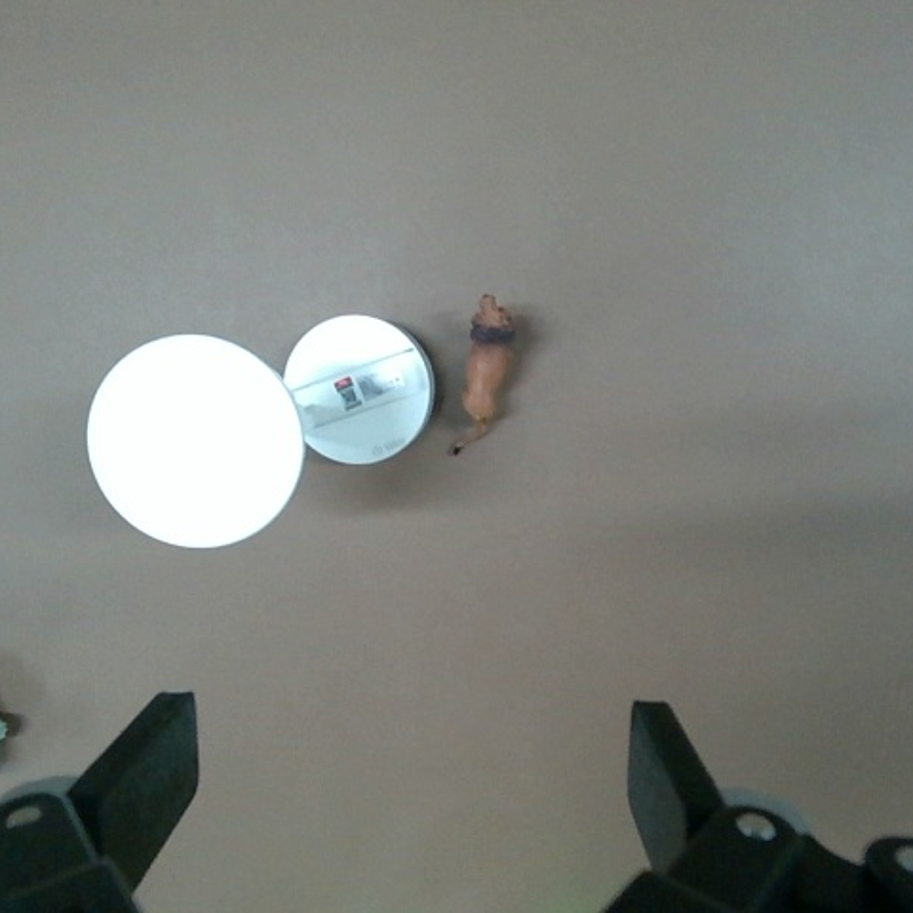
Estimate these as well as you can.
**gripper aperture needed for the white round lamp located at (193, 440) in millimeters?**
118mm

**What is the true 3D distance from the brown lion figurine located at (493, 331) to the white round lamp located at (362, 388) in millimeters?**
124mm

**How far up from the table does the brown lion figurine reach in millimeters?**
74mm

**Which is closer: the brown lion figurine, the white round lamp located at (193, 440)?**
the white round lamp

